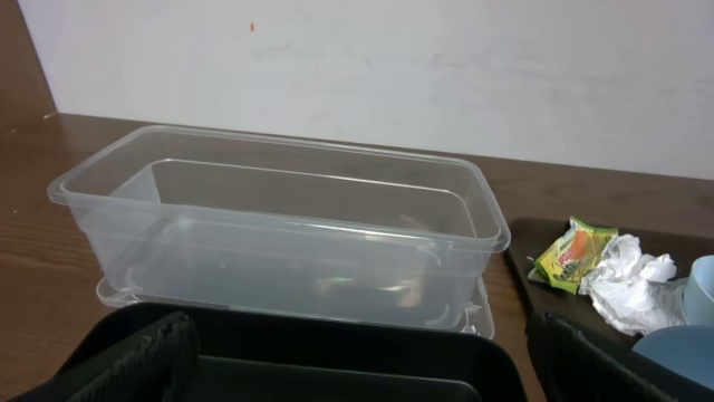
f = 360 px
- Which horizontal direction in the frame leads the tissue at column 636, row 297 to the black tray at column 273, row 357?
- left
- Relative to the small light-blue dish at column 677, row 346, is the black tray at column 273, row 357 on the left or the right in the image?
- left
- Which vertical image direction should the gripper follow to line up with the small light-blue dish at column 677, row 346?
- down
